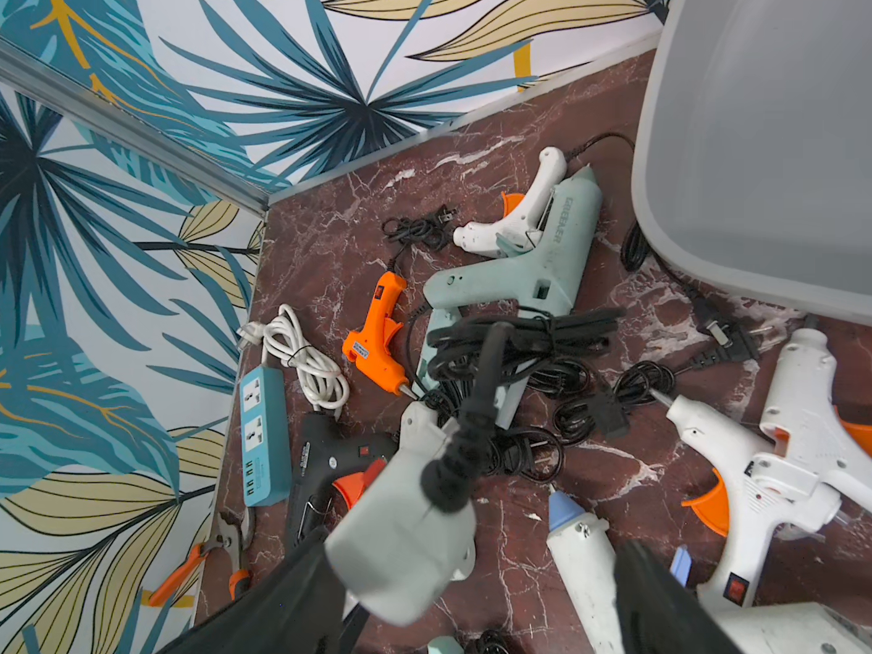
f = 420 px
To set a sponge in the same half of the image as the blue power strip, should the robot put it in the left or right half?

left

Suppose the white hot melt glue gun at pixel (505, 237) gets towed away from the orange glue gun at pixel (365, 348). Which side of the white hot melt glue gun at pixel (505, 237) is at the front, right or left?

right

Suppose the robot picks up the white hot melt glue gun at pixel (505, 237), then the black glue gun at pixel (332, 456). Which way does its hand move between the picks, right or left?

left

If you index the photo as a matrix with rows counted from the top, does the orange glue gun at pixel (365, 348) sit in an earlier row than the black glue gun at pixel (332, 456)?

yes

